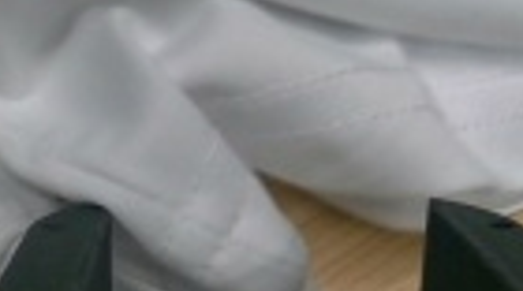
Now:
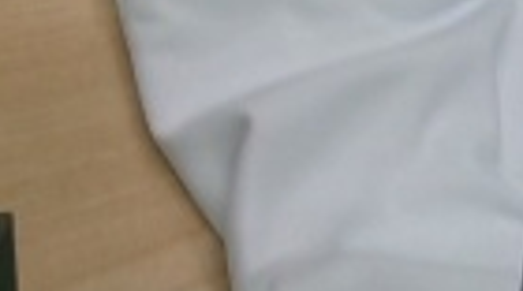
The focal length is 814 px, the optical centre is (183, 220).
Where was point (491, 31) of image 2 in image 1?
out of view
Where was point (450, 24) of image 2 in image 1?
out of view
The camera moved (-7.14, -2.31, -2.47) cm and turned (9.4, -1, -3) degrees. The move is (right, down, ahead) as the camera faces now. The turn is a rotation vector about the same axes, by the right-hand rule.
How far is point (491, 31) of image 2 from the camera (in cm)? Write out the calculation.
In image 1: out of view, so can't triangulate
Estimated depth ≈ 21.8 cm
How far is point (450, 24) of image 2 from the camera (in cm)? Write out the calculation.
In image 1: out of view, so can't triangulate
Estimated depth ≈ 21.7 cm
